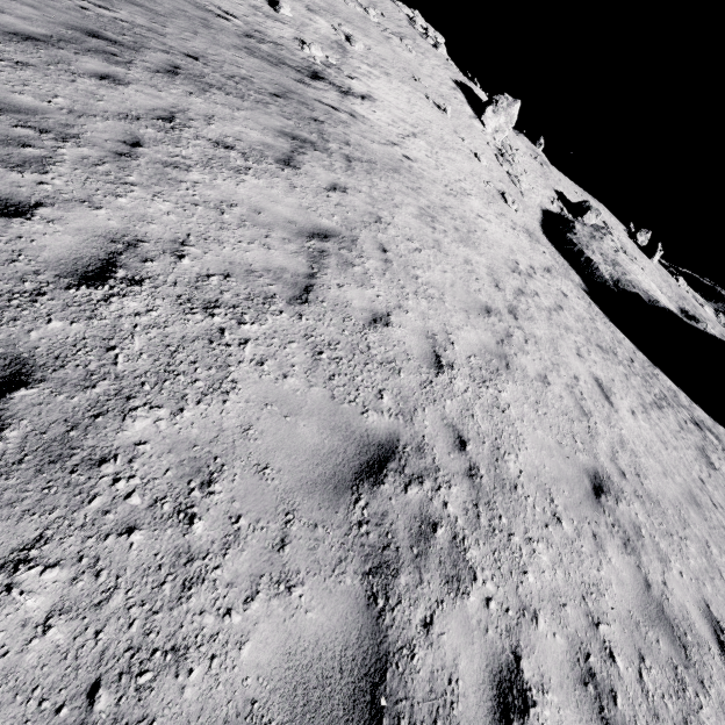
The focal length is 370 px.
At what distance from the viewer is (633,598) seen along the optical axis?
13.8 feet

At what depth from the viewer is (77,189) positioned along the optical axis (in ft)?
13.1

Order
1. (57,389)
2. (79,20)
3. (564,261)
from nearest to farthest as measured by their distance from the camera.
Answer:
(57,389), (79,20), (564,261)

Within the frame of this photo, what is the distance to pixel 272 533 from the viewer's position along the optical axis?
263 centimetres

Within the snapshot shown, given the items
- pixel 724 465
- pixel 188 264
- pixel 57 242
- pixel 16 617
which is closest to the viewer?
pixel 16 617

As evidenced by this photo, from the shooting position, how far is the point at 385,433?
3.89 m

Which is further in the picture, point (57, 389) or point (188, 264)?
point (188, 264)

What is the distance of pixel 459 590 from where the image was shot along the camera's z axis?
3059mm

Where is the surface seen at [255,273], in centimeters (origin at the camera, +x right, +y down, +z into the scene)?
(-133, -110, 459)

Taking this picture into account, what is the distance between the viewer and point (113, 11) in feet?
26.9

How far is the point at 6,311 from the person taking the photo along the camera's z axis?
9.17 ft

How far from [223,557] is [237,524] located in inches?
8.7

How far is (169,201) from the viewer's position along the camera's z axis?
4.64 m

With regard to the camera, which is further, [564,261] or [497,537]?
[564,261]

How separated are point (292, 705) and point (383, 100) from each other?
2397cm

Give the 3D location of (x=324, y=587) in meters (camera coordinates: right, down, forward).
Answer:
(-0.26, 1.54, 2.56)

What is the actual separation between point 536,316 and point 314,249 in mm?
7370

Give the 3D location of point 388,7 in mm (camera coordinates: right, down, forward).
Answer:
(2418, -32807, 34317)

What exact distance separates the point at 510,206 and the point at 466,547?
86.2 feet

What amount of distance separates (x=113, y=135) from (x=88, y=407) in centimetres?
434

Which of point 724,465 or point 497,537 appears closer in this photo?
point 497,537

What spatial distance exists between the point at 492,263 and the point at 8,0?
38.4 ft

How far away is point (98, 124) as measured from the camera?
196 inches
